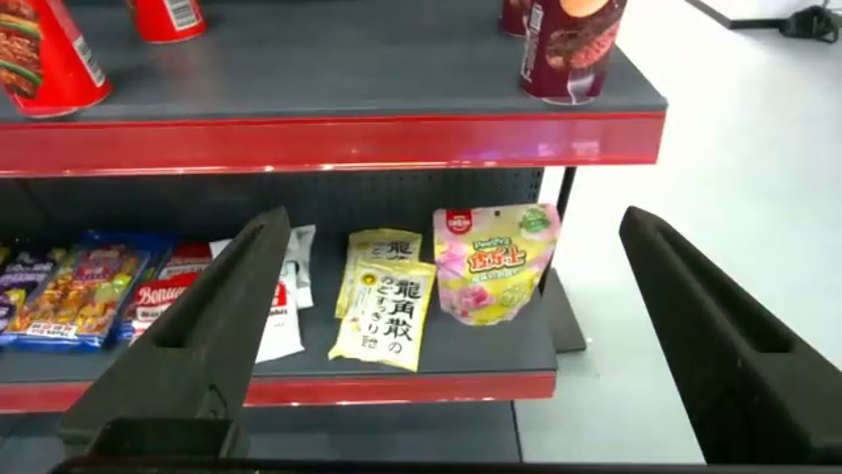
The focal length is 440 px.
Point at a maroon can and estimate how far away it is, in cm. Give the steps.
Position in the image: (567, 48)
Endpoints: (526, 42), (608, 54)
Apparent size = √((608 − 526)² + (54 − 42)²) = 83 px
True size ≈ 5.7 cm
Distance = focal length × true size / apparent size = 440 × 5.7 / 83 = 30.2 cm
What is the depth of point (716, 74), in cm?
222.6
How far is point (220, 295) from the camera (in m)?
0.09
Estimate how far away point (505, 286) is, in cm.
63.7
